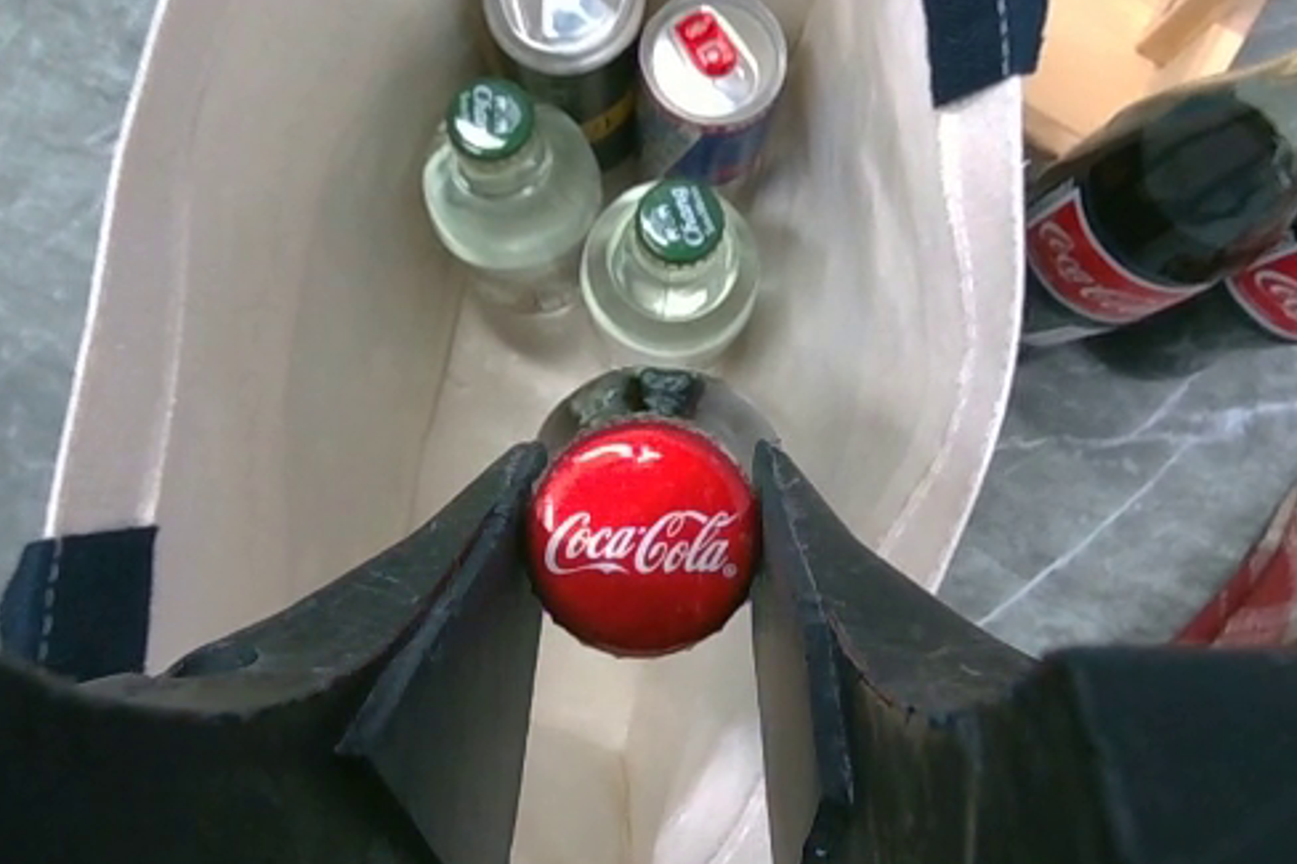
Question: If I tell you to grab whichever is farther left in the image, which do you take, the red cap @ (x=644, y=525) or the dark cola bottle @ (x=1199, y=174)?
Answer: The red cap

Question: If the gripper drifted off the dark cola bottle @ (x=1199, y=174) and ended up over the green cap @ (x=679, y=219), which way did it drift, right or left?
Answer: Left

Question: Of the red cap @ (x=644, y=525) and the dark cola bottle @ (x=1199, y=174), is the dark cola bottle @ (x=1199, y=174) the one that isn't nearer the camera?
Answer: Yes

